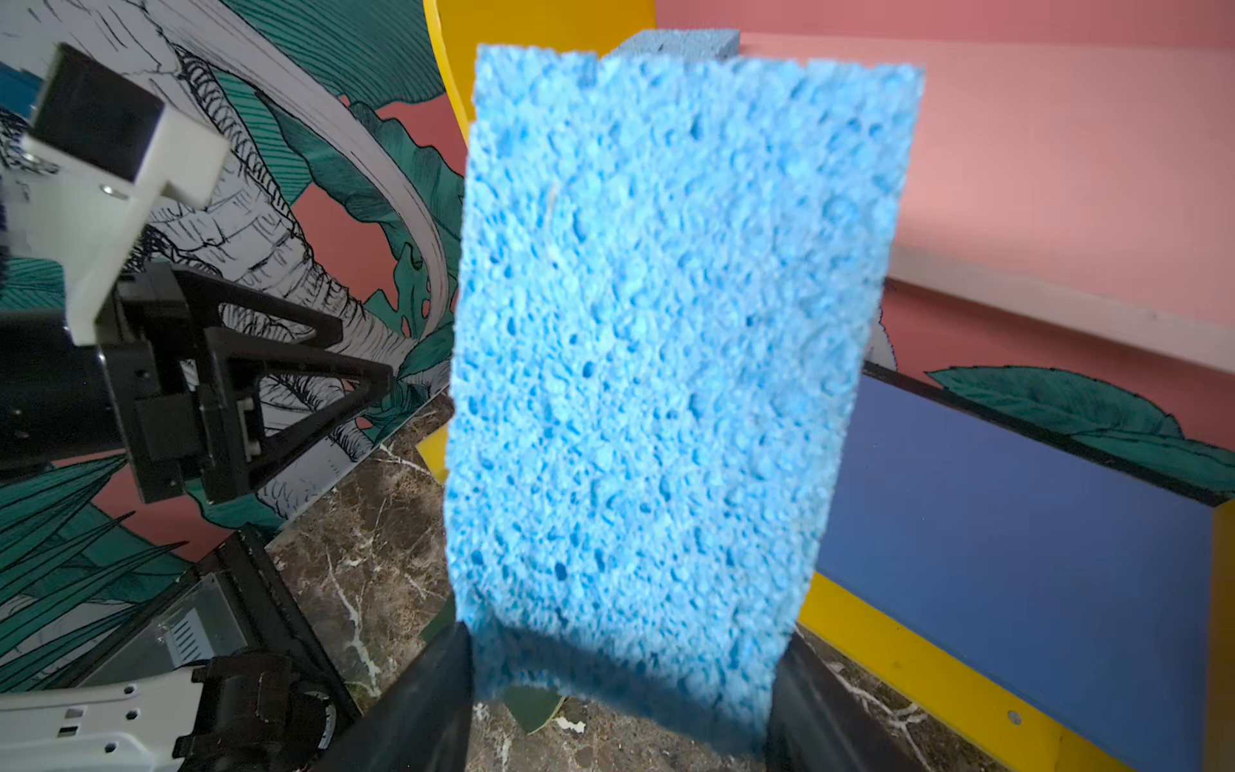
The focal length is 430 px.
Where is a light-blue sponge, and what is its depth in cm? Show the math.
Pixel: (679, 207)
Edge pixels: (640, 714), (700, 64)
Span in pixels = √((700 − 640)² + (714 − 64)²) = 653 px
Actual span ≈ 10.9 cm
Distance = focal length × actual span ÷ span in pixels = 430 × 10.9 ÷ 653 = 7.2 cm
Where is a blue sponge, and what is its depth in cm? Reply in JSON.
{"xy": [688, 44], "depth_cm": 27.8}
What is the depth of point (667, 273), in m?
0.073
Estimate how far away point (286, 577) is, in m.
0.575
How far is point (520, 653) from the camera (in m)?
0.088
